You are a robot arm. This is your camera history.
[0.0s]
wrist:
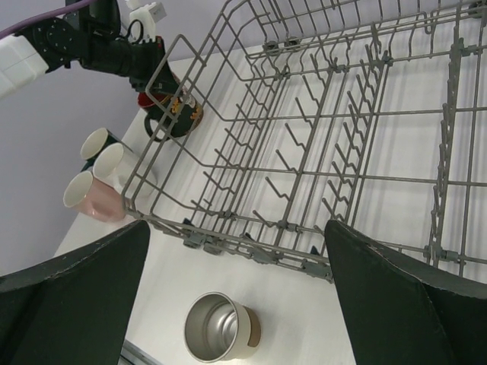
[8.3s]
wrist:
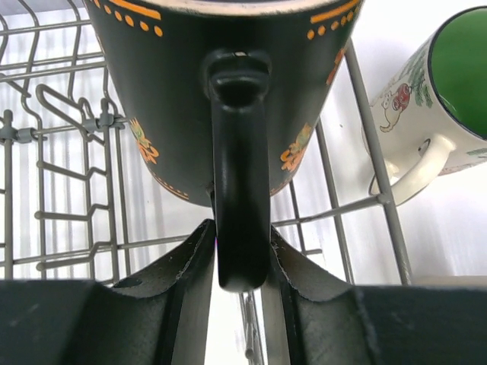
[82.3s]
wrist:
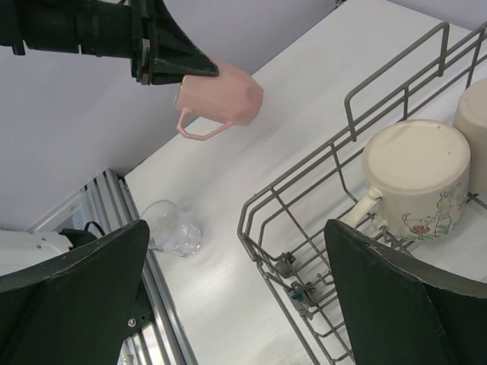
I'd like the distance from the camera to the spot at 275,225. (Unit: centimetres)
~49.5 centimeters
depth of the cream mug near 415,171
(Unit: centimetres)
~30.2 centimeters
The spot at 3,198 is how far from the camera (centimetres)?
~67.7 centimeters
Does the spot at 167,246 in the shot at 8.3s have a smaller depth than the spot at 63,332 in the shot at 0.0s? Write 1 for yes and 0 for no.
0
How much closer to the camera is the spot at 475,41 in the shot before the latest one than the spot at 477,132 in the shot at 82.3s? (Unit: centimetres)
6.5 centimeters
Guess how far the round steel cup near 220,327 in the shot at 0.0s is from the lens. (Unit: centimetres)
~40.8 centimeters
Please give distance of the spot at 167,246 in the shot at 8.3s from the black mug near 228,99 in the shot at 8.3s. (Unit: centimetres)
~20.8 centimeters
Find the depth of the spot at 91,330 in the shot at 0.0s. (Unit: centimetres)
~9.2 centimeters
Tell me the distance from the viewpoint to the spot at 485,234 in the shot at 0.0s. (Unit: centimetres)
~32.8 centimeters
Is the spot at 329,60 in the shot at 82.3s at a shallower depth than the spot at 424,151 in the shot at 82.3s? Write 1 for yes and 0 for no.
0
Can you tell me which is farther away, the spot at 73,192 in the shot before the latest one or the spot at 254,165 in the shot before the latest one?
The spot at 73,192 in the shot before the latest one
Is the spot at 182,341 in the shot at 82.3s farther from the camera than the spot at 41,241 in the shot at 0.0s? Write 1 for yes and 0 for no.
0
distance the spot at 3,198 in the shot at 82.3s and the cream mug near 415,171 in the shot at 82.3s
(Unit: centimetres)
~81.9 centimeters
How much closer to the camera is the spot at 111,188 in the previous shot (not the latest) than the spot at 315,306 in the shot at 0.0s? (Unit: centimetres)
11.5 centimeters
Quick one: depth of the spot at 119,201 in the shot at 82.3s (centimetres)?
~66.8 centimeters
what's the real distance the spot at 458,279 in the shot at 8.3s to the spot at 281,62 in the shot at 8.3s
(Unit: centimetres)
~25.8 centimeters
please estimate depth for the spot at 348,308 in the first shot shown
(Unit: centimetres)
~11.9 centimeters
